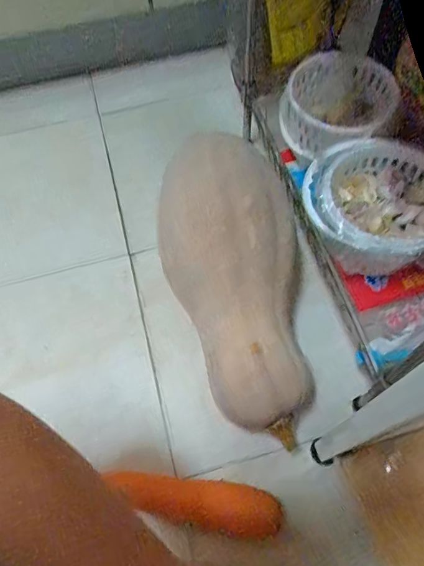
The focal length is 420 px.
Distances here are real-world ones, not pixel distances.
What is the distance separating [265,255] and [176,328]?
6.95 inches

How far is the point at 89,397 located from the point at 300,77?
0.502m

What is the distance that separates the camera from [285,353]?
0.411 metres

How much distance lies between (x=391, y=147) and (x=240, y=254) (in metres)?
0.245

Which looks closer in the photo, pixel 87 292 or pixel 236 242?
pixel 236 242

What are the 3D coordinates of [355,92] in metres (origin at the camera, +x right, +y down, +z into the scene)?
(0.200, -0.265, 0.585)

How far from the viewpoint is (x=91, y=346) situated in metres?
0.550

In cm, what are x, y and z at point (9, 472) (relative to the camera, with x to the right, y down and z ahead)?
(-11.2, 10.5, 23.2)

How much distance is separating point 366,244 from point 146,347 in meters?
0.293

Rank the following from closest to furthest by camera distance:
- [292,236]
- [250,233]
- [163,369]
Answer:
[250,233] < [292,236] < [163,369]

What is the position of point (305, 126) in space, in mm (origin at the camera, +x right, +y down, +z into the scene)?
(122, -205, 548)

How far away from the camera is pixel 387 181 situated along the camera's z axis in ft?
1.634

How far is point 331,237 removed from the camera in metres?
0.442

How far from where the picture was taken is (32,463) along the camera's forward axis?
0.235 m

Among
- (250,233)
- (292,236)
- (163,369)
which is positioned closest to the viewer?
(250,233)

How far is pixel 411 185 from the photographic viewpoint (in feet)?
1.648

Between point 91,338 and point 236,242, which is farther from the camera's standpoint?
point 91,338

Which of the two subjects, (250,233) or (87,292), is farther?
(87,292)

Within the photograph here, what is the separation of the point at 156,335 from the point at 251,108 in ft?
1.184

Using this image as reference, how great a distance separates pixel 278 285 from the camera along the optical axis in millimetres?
426

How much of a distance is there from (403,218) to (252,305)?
222 millimetres

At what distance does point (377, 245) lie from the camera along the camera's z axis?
43.2 centimetres

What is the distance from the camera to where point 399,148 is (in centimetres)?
50.5
